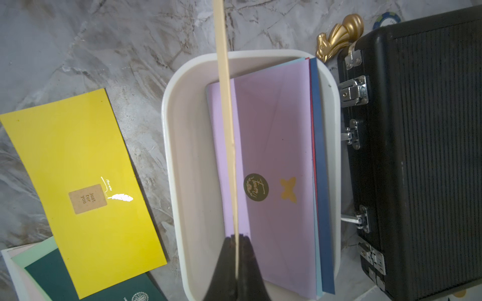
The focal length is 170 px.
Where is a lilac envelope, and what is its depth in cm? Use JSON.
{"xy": [272, 93], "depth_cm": 15.5}
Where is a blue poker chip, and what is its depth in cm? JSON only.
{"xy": [389, 19], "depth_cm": 21.6}
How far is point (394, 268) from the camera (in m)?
0.194
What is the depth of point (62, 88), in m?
0.192
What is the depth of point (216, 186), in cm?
22.1
